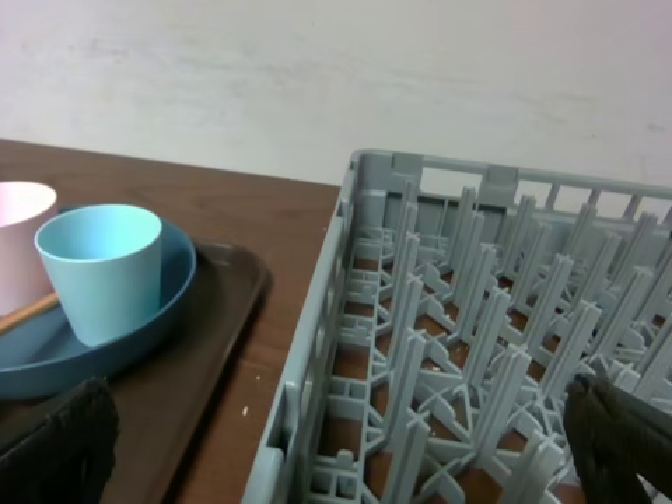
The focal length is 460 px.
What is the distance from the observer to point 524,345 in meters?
0.35

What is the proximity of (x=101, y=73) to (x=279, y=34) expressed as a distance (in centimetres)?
25.0

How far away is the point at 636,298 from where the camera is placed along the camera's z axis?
0.33 meters

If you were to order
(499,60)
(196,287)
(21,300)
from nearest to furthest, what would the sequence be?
1. (21,300)
2. (196,287)
3. (499,60)

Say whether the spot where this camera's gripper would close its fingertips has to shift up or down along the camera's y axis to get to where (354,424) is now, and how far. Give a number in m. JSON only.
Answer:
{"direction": "down", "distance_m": 0.075}

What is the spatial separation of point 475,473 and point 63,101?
672 millimetres

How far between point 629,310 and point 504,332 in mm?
88

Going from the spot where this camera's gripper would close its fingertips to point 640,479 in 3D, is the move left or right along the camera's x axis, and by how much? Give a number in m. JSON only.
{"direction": "right", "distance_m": 0.055}

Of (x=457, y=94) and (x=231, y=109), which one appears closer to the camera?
(x=457, y=94)

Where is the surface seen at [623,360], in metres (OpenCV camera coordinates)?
(0.223, 0.084, 0.353)

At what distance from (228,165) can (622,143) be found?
1.643 feet

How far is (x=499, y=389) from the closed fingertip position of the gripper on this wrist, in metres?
0.18

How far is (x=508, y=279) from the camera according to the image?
45.2 cm

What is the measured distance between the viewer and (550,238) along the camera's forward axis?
44.5 cm

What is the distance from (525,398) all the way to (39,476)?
29.6 centimetres

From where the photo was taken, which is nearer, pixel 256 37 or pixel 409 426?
pixel 409 426

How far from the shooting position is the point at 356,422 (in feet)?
0.94

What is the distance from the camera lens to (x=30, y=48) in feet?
1.94

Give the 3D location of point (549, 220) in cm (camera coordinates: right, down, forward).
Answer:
(20.9, -3.1, 44.6)

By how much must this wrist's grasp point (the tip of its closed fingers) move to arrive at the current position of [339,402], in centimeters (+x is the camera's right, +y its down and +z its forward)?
(0.4, 6.1, 19.3)

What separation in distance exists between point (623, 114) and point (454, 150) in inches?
7.66

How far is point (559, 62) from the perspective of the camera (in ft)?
1.68

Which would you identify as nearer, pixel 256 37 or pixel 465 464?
pixel 465 464

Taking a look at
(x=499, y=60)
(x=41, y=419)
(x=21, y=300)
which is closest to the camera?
(x=41, y=419)

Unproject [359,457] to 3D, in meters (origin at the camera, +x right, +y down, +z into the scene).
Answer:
(0.014, 0.121, 0.268)

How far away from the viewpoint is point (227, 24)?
0.54 m

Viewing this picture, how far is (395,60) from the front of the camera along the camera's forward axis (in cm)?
53.6
